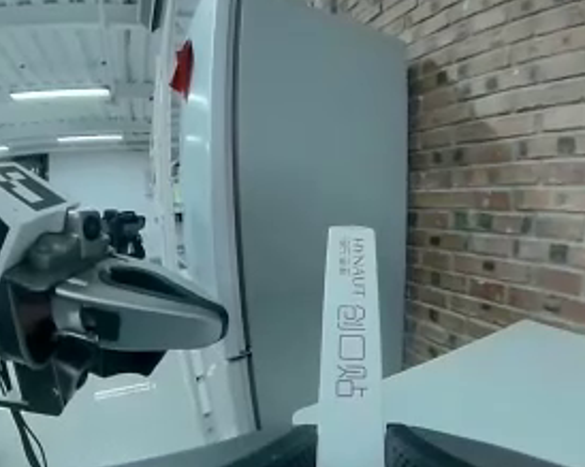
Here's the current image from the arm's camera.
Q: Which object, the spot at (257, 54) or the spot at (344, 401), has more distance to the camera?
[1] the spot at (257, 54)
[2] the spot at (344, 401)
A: 1
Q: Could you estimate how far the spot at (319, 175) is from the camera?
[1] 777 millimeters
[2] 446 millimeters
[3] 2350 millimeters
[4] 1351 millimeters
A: 1
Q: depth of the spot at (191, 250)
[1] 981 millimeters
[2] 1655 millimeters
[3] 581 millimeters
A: 1
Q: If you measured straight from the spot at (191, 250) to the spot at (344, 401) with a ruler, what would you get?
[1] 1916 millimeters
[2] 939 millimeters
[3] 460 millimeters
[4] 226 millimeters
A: 2
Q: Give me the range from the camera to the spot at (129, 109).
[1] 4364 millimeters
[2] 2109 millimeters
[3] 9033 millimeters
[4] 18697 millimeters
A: 1
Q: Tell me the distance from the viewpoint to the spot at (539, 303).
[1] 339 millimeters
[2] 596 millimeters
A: 2
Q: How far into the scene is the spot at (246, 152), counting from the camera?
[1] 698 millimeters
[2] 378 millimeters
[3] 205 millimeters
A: 1
